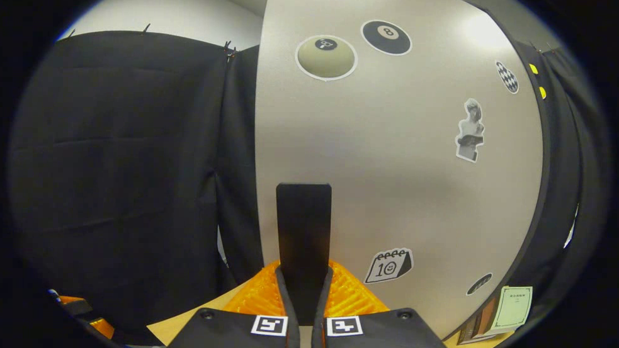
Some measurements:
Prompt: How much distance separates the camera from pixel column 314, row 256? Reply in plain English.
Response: Relative to the camera, pixel column 314, row 256 sits at a depth of 4.3 inches.

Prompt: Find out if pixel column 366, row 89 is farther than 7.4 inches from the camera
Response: No.

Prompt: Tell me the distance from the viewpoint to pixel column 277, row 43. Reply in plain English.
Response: From the viewpoint of this photo, pixel column 277, row 43 is 4.8 inches away.

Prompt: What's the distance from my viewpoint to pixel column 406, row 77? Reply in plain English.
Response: Pixel column 406, row 77 has a depth from the camera of 4.8 inches.

